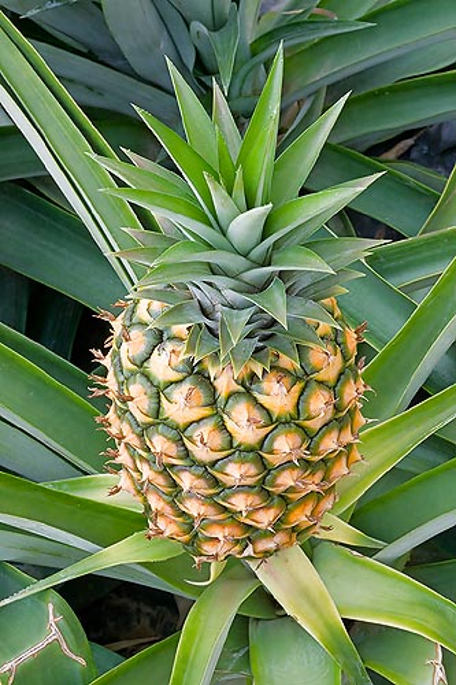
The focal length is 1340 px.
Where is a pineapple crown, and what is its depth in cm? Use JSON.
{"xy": [240, 228], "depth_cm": 61.1}
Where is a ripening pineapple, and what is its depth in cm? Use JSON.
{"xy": [233, 337], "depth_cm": 60.3}
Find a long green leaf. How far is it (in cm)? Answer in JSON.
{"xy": [262, 139], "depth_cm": 59.6}
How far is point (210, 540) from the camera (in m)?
0.690
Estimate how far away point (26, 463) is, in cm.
77.6
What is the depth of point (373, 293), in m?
0.834
